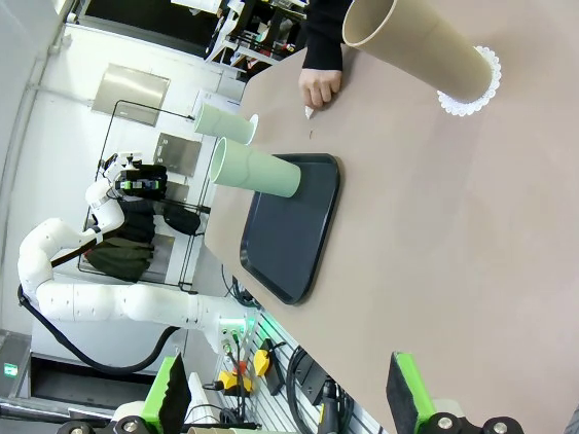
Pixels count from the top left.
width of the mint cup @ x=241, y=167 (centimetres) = 6.9
